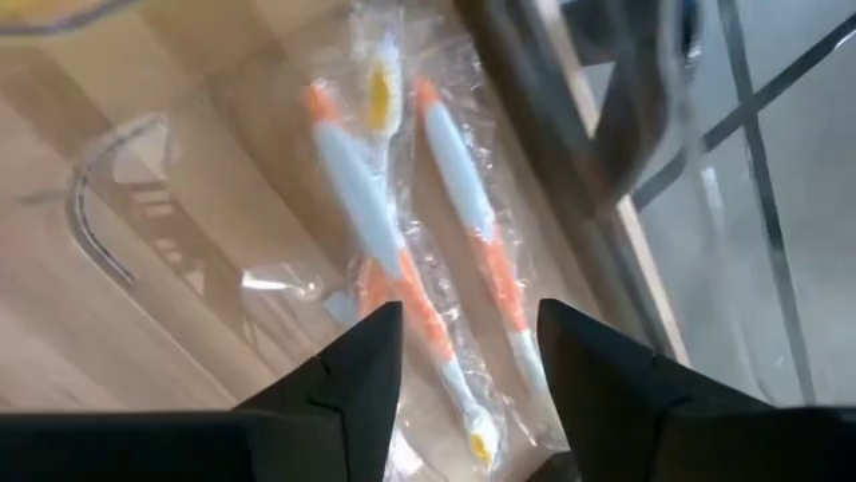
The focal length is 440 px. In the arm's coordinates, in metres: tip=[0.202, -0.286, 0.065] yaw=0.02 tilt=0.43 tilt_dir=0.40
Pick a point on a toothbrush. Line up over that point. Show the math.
Toothbrush: pixel (361, 196)
Where the gripper would land: (403, 259)
Offset right in the picture ≈ -0.016 m
Offset up in the picture ≈ 0.024 m
Picture right, in the arm's axes = (cos(yaw), sin(yaw)) = (cos(0.02), sin(0.02)) = (1.000, 0.020)
Picture up, in the arm's axes = (-sin(yaw), cos(yaw)) = (-0.020, 1.000)
Move = offset right × picture right + offset up × picture up = -0.016 × (1.000, 0.020) + 0.024 × (-0.020, 1.000) = (-0.016, 0.024) m
Target = tip + move = (0.202, -0.286) + (-0.016, 0.024) = (0.186, -0.262) m
Distance to move = √((-0.016)² + 0.024²) = 0.029 m
Lined up already (within 0.02 m)? 0.029 ≥ 0.02, so no
